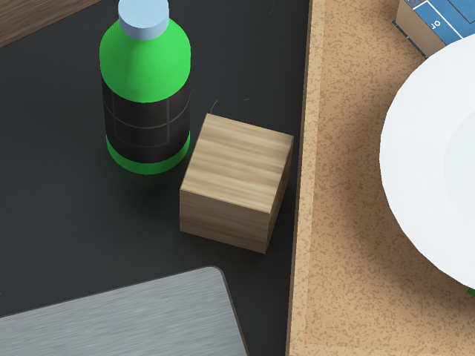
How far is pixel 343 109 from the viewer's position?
1.092m

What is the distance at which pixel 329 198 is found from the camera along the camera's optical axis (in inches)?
41.67

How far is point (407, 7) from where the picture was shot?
1100mm

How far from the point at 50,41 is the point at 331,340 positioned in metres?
0.296

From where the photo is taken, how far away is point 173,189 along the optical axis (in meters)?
1.062

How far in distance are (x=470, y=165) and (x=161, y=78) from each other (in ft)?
0.700

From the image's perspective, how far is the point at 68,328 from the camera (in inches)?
39.28

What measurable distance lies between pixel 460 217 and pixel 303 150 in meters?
0.112

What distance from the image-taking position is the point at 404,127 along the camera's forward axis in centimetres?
103.0

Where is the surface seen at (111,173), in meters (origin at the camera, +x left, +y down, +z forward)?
(0.084, -0.003, 1.066)

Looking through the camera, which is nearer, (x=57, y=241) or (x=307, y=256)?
(x=307, y=256)

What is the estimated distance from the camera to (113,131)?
3.401ft

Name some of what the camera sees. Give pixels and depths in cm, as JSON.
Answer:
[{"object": "bottle", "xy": [146, 87], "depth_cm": 97.2}]

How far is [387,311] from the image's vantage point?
102.0 centimetres

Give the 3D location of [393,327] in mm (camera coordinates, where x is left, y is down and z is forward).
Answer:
(-100, 95, 1015)

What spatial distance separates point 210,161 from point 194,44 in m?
0.141

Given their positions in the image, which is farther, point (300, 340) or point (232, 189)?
point (232, 189)

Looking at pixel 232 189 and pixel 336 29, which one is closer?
pixel 232 189
